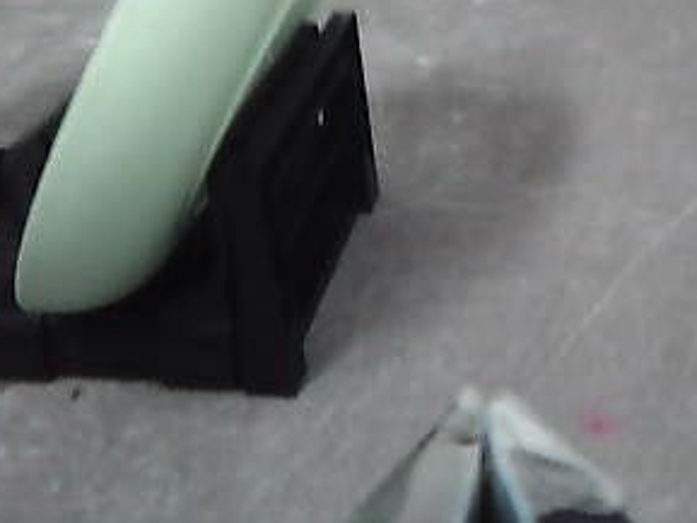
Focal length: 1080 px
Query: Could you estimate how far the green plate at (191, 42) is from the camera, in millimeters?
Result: 249 millimeters
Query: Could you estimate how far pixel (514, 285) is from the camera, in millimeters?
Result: 366 millimeters
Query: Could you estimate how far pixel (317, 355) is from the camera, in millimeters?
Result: 351 millimeters
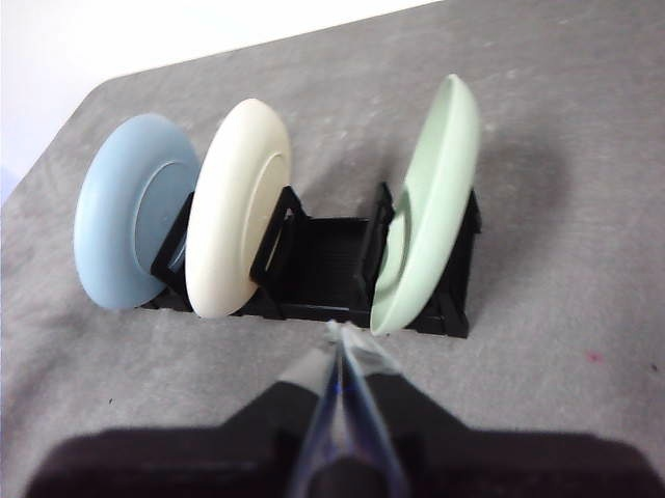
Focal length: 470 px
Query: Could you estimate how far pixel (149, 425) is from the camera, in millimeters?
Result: 448 millimeters
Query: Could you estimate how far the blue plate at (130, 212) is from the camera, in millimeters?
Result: 412 millimeters
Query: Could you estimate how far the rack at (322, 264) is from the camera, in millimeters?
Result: 484 millimeters
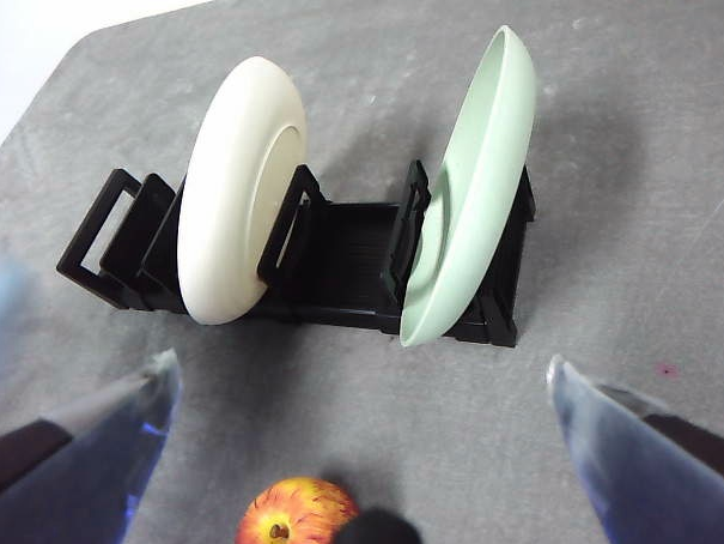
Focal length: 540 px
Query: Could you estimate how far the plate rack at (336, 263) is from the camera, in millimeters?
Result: 469 millimeters
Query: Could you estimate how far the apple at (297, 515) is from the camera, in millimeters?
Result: 304 millimeters
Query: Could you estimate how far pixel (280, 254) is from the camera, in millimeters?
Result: 447 millimeters
